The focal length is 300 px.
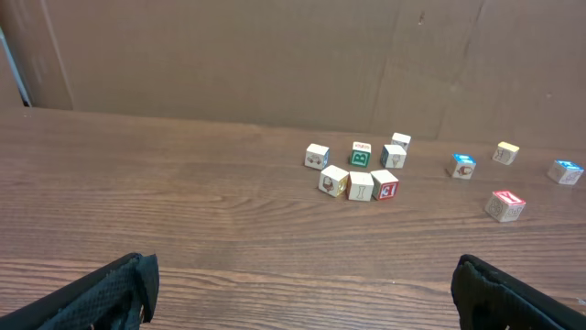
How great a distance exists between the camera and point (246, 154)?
0.501 m

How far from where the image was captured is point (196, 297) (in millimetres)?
265

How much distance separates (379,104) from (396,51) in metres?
0.101

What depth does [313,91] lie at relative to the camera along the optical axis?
1.930 feet

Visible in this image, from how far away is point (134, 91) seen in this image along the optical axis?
60.3 cm

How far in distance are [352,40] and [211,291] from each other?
0.471 metres

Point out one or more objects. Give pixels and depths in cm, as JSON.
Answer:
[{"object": "cardboard wall", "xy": [276, 55], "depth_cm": 55.7}, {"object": "green cube", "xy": [362, 159], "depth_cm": 48.7}]

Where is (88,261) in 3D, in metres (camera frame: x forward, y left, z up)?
(0.287, 0.201, -0.093)

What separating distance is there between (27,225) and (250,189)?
0.825 ft

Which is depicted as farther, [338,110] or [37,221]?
[338,110]

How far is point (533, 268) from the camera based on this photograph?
33.2cm

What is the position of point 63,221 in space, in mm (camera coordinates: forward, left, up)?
(331, 260, -62)

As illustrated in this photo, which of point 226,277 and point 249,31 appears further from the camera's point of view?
point 249,31

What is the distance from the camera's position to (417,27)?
52.2 cm

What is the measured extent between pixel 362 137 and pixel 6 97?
0.724 meters

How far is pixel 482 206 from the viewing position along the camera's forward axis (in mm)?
427

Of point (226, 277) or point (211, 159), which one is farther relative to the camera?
point (211, 159)

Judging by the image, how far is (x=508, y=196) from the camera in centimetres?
40.0
